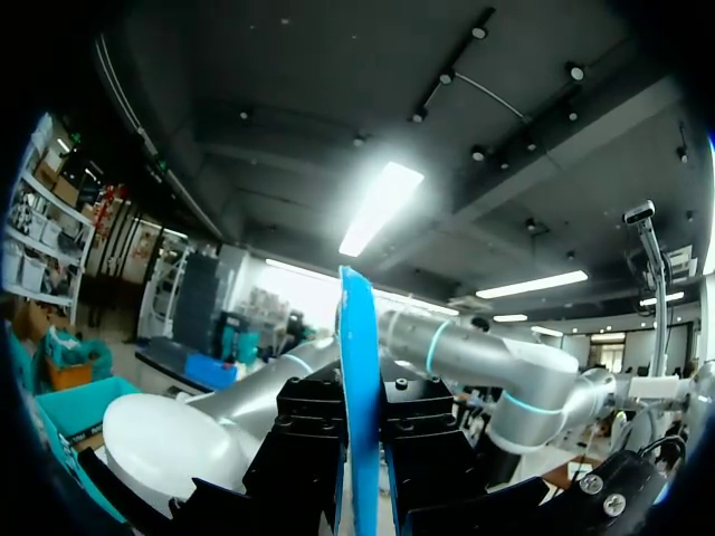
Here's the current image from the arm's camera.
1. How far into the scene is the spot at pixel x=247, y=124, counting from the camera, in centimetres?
214.4 centimetres
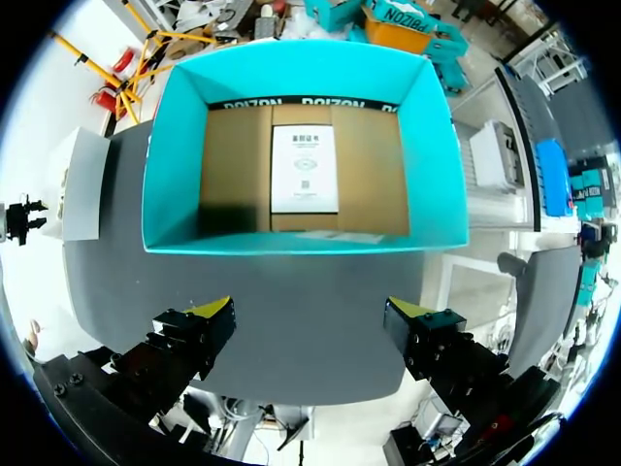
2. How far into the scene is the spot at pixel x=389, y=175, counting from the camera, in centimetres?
34.5 centimetres
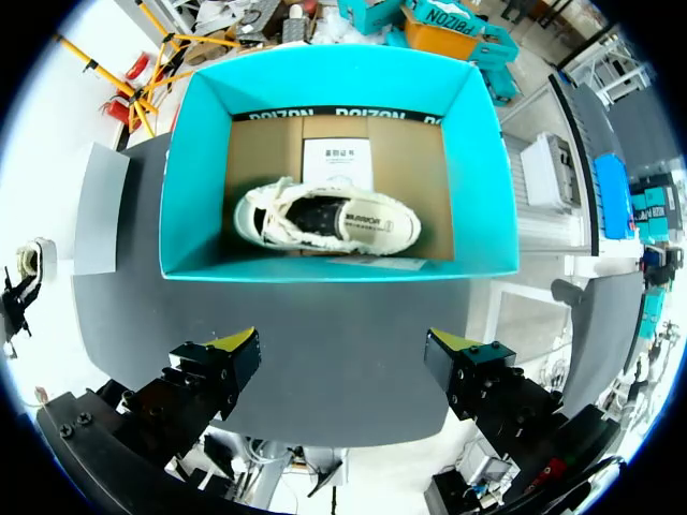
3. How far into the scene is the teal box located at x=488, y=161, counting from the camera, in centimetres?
23.0 centimetres
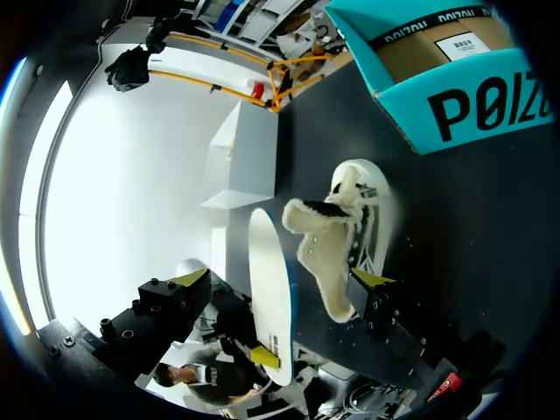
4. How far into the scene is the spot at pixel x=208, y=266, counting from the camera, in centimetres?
155.8 centimetres
